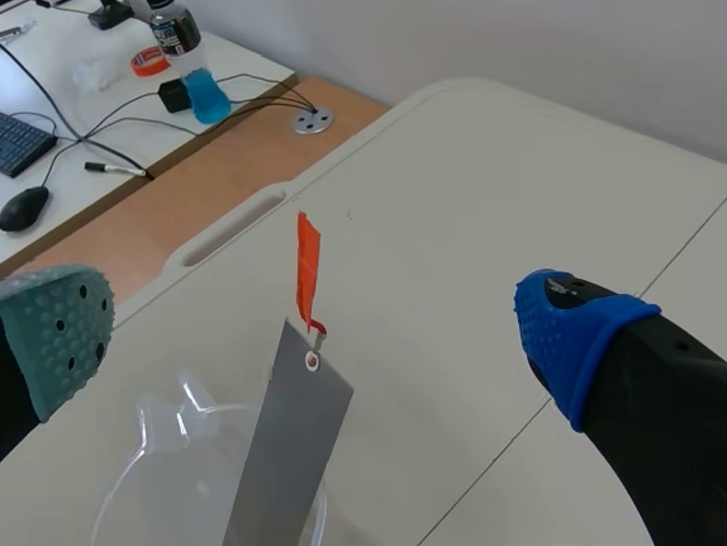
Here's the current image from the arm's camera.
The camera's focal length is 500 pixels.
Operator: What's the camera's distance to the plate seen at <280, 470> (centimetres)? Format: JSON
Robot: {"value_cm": 19.1}
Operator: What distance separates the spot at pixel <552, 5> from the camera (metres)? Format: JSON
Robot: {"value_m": 0.515}
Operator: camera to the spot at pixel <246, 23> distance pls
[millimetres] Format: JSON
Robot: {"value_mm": 1025}
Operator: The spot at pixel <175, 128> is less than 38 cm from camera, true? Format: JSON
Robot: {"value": false}
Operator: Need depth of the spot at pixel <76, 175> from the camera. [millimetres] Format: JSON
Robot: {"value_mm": 872}
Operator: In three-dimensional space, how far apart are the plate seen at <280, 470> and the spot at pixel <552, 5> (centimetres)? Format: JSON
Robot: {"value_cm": 53.4}
